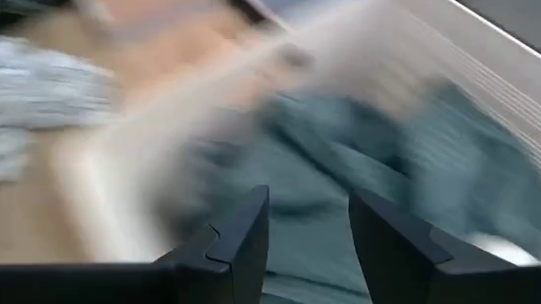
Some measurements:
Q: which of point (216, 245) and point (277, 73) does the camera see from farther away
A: point (277, 73)
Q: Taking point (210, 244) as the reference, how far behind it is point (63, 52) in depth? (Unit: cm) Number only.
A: 46.6
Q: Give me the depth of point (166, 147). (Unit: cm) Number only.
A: 25.2
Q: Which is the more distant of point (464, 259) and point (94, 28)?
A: point (94, 28)
